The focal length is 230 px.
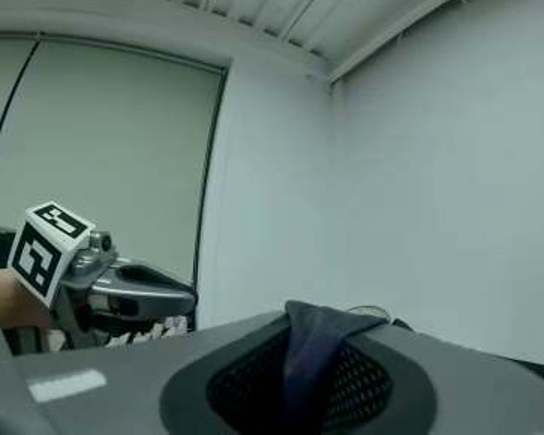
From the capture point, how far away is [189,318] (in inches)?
72.51

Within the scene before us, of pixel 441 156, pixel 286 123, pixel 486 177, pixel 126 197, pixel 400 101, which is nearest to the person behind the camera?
pixel 486 177

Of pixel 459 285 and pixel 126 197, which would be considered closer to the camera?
pixel 459 285

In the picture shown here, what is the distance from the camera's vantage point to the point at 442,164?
4.053ft

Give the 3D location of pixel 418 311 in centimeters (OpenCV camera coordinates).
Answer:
(98.0, 66.6, 129.6)

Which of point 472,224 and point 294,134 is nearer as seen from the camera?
point 472,224

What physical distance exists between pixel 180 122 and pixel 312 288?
202.5 cm

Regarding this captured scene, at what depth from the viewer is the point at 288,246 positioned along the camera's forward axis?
2095 millimetres

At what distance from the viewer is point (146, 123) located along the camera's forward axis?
1.897 m

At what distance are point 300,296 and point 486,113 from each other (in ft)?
6.910

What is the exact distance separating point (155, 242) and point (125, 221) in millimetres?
311

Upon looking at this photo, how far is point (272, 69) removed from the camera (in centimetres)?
214.5

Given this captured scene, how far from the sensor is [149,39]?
5.712ft

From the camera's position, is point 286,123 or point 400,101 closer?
point 400,101

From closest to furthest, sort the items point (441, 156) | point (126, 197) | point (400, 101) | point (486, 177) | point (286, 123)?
point (486, 177)
point (441, 156)
point (400, 101)
point (126, 197)
point (286, 123)

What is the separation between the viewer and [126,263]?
0.246 m

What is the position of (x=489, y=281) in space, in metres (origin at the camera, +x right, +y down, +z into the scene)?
(1.194, 0.386, 0.902)

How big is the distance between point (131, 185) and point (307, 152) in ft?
5.496

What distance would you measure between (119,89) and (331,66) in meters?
2.225

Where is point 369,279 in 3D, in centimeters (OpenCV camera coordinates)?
(79.8, 53.2, 174.6)

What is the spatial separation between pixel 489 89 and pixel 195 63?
2566 millimetres

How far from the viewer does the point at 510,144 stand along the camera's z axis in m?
0.821

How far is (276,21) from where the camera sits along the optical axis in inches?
72.97
